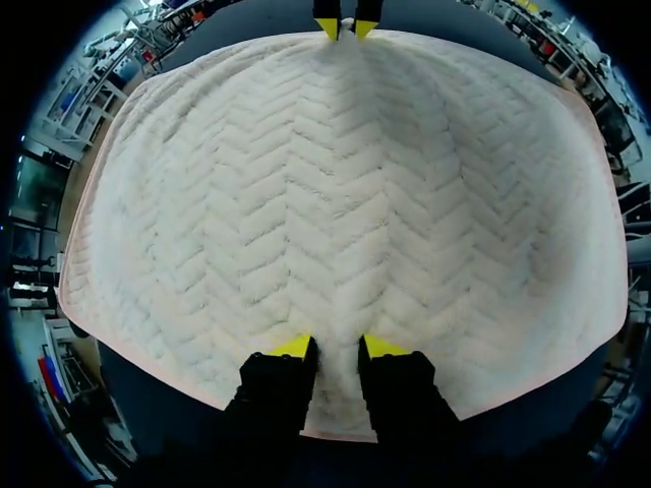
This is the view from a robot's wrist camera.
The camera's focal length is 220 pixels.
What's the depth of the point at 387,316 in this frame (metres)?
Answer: 0.098 metres
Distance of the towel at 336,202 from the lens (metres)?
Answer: 0.104 metres
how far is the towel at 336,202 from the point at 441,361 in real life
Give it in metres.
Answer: 0.103 metres
